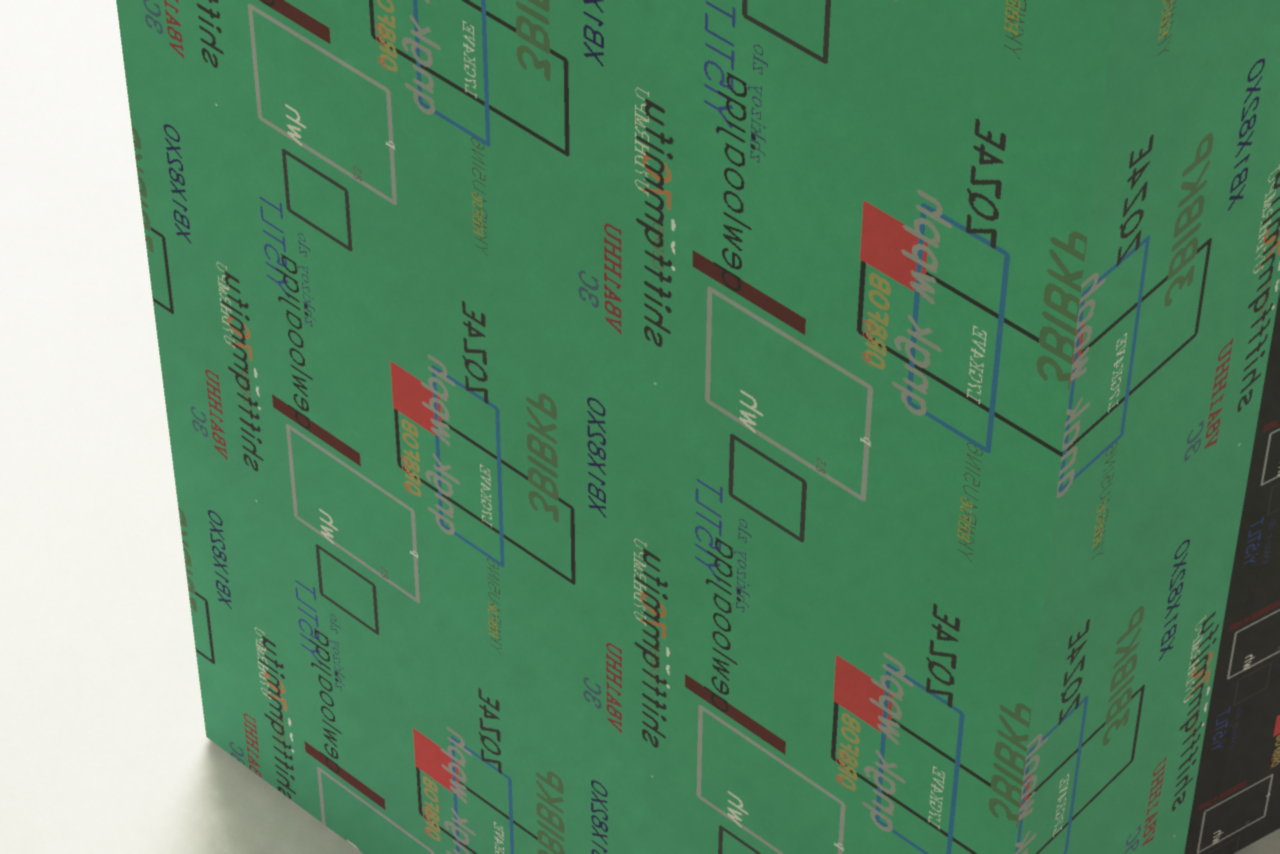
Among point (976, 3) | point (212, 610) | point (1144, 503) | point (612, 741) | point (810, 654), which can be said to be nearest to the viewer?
point (976, 3)

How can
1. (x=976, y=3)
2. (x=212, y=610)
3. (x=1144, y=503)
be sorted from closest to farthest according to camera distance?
(x=976, y=3)
(x=1144, y=503)
(x=212, y=610)

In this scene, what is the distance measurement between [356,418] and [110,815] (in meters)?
0.140

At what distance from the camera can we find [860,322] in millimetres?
548

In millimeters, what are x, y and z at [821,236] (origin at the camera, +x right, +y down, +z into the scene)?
(25, -27, 543)

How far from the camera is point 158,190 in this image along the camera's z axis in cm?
66.7

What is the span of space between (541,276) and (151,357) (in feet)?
0.888

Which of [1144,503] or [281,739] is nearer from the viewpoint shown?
[1144,503]

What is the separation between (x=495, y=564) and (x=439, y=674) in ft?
0.142

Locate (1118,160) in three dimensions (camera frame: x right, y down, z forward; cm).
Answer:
(6.1, -3.4, 49.9)

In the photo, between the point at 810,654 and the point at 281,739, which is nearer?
the point at 810,654

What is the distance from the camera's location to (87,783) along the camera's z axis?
0.772 m

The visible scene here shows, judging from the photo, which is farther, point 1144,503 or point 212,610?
point 212,610

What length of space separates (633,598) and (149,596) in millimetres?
199

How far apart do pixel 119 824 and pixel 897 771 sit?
213 mm

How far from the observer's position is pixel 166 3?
24.80 inches

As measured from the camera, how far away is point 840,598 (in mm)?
592

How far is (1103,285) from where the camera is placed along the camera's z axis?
0.516 metres

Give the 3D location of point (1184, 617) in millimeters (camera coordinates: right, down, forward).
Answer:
(84, 30, 604)

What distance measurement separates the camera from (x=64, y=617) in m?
0.801

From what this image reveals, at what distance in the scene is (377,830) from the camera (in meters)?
0.748

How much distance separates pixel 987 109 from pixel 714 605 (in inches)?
5.42

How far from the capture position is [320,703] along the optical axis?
0.735m
